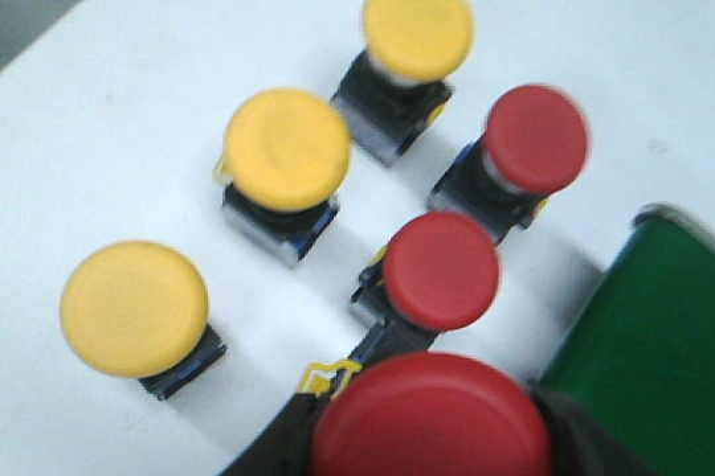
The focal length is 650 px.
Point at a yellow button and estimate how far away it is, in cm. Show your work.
Position in the image: (134, 311)
Opposite edges: (134, 241), (134, 377)
Size in the image = 377 - 241 = 136 px
Real size ≈ 3.8 cm
Distance = focal length × real size / size in the image = 650 × 3.8 / 136 = 18.2 cm
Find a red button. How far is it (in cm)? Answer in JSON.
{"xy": [430, 468], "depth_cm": 10.0}
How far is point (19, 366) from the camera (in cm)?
23.8
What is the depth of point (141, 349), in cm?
17.9
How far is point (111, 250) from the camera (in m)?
0.181
